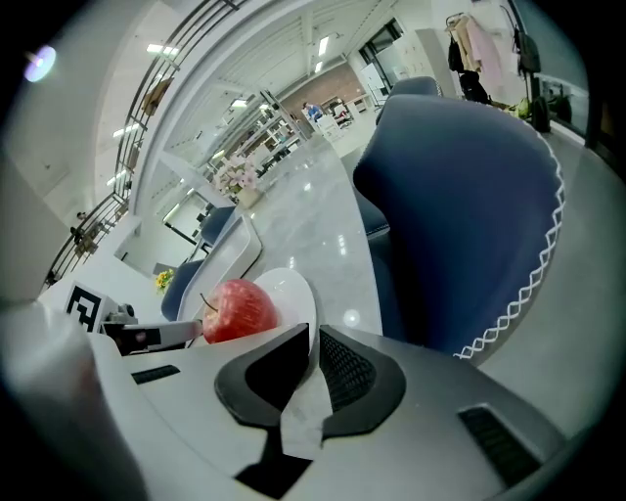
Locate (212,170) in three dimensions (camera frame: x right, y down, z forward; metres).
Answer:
(-2.106, -1.734, 2.478)

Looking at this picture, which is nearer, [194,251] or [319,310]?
[319,310]

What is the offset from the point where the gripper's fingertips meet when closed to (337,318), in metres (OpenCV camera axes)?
(0.029, 0.005, 0.020)

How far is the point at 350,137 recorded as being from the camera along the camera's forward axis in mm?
3328

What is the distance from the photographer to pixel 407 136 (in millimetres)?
142

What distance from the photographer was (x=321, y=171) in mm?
336

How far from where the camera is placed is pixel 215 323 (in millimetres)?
116

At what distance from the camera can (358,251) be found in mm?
152

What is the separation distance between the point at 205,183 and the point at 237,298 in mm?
3361

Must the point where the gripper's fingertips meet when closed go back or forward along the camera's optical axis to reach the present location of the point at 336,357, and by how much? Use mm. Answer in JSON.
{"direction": "back", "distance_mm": 25}

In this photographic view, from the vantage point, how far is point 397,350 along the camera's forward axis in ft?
0.201

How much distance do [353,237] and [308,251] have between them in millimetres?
64

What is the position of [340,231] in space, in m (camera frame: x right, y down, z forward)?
(0.034, -0.029, 0.184)

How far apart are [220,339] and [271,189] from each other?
0.532 meters

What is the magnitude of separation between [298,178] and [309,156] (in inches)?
7.08

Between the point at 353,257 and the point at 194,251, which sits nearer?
the point at 353,257

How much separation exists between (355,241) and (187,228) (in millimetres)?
6606

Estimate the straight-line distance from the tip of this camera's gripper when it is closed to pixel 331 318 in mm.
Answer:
33

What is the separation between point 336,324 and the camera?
12.4cm

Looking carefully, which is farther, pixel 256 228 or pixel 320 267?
pixel 256 228

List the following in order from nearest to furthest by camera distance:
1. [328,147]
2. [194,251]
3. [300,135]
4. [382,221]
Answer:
1. [328,147]
2. [382,221]
3. [194,251]
4. [300,135]

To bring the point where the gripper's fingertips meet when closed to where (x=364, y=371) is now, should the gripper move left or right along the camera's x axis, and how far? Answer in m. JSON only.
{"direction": "right", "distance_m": 0.031}

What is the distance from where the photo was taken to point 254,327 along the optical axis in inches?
4.85

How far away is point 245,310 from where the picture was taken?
0.124m

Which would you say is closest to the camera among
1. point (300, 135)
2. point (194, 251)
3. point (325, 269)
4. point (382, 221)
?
point (325, 269)

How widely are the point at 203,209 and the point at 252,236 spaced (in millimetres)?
6623

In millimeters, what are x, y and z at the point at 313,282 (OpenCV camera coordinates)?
(-1, 32, 166)
